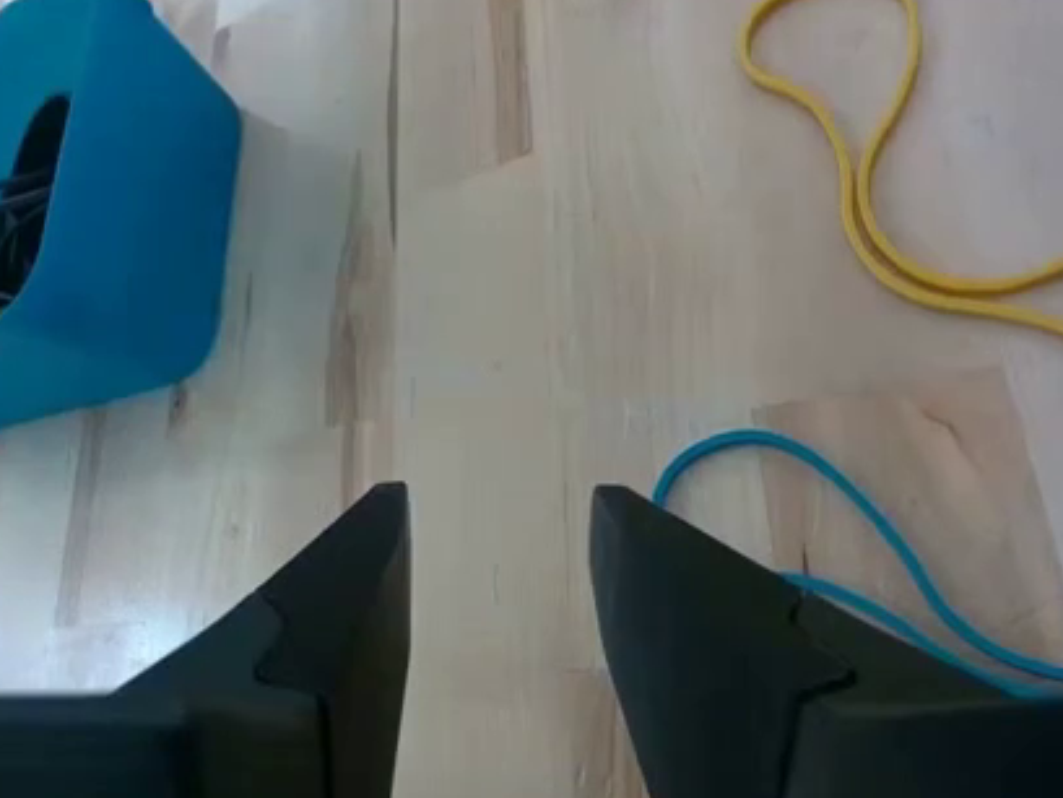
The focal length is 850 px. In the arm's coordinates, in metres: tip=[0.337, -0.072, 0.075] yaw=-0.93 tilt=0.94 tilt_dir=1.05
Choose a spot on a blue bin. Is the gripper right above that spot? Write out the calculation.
Blue bin: pixel (102, 331)
Going straight down, the gripper lands at: (659, 619)
Offset right in the image ≈ -0.132 m
Offset up in the image ≈ 0.086 m
Image right, in the arm's axes = (cos(yaw), sin(yaw)) = (cos(-0.93), sin(-0.93)) = (0.598, -0.802)
Image up, in the arm's axes = (-sin(yaw), cos(yaw)) = (0.802, 0.598)
Move = offset right × image right + offset up × image up = -0.132 × (0.598, -0.802) + 0.086 × (0.802, 0.598) = (-0.010, 0.157) m
Target = tip + move = (0.337, -0.072) + (-0.010, 0.157) = (0.327, 0.085) m
Length of the move = √((-0.010)² + 0.157²) = 0.157 m
Lined up (within 0.02 m)? 0.157 ≥ 0.02, so no
